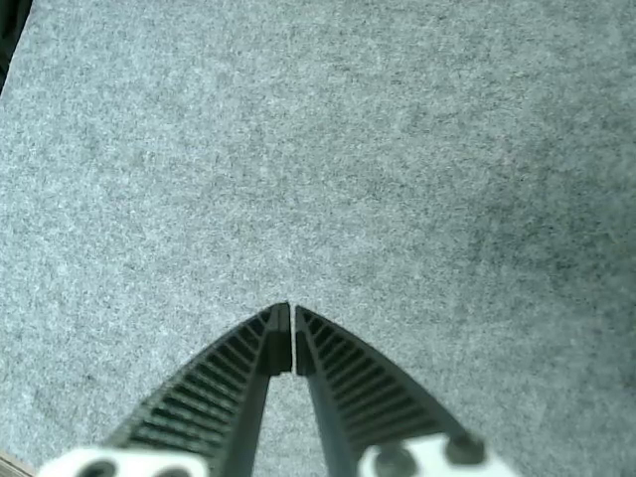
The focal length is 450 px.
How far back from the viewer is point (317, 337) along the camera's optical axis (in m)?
0.12

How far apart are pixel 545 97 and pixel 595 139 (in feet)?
0.11

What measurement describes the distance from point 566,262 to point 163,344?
24.8cm

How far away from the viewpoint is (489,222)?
250mm

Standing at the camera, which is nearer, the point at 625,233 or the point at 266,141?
the point at 625,233

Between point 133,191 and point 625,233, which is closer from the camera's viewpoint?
point 625,233

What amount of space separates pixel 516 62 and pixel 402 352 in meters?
0.18

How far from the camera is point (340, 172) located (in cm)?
27.5

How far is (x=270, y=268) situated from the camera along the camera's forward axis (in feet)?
0.93

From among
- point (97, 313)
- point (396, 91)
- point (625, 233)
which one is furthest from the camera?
point (97, 313)

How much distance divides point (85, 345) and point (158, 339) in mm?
57

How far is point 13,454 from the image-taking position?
0.32 metres

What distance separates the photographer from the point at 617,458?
0.22 m

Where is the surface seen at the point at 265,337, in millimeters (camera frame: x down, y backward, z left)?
(26, -119, 13)

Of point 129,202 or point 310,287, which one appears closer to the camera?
point 310,287

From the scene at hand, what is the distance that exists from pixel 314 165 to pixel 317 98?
4.3 centimetres

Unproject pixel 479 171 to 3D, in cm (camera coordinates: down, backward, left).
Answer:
(-3.8, -25.3, -9.2)

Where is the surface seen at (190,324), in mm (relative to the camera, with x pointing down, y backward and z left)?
(56, -294, 82)

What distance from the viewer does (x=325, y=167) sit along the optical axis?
278 mm

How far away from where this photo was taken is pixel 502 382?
0.24 meters

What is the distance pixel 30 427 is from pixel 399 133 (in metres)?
0.32

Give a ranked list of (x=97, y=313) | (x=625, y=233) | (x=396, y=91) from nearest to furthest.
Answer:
(x=625, y=233) → (x=396, y=91) → (x=97, y=313)

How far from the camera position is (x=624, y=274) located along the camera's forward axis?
23.1 cm
